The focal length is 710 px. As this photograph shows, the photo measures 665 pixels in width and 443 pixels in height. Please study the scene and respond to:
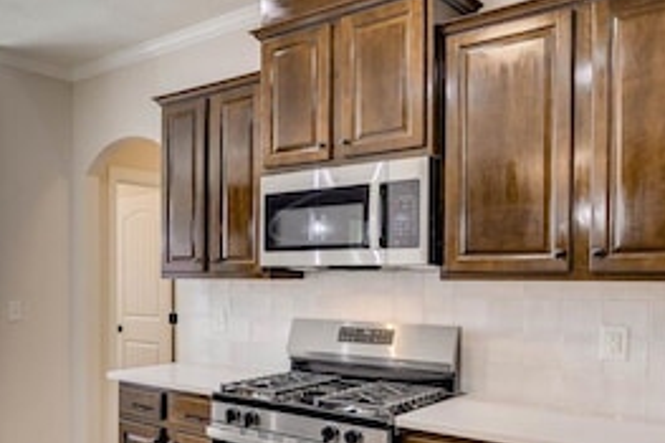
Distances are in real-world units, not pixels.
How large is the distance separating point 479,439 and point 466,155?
102 centimetres

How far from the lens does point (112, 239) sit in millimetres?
4790

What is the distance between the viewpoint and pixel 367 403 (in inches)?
104

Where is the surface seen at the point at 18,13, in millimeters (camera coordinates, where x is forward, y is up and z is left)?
(3623, 1106, 1665)

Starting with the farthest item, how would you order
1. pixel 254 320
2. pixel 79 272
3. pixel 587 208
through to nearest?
pixel 79 272 > pixel 254 320 > pixel 587 208

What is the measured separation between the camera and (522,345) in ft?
9.78

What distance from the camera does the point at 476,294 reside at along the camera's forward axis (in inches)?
122

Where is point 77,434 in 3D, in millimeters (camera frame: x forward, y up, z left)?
(4421, -1424, 1703)

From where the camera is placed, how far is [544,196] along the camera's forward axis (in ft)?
8.75

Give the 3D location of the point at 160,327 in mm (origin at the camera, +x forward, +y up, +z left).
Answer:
(5195, -802, 1306)

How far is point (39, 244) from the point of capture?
430cm

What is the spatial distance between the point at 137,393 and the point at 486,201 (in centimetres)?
175

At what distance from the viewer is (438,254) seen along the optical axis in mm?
2846

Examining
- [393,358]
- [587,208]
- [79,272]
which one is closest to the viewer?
[587,208]

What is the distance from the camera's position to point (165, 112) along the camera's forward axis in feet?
12.3

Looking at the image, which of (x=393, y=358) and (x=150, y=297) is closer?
(x=393, y=358)

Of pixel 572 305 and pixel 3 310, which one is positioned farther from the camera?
pixel 3 310

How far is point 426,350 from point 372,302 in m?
0.35

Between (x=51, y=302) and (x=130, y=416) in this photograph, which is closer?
(x=130, y=416)

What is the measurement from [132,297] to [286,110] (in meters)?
2.57

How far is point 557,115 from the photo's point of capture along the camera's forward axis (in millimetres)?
2667

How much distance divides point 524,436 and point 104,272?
3.15 m

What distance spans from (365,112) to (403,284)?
0.78 meters
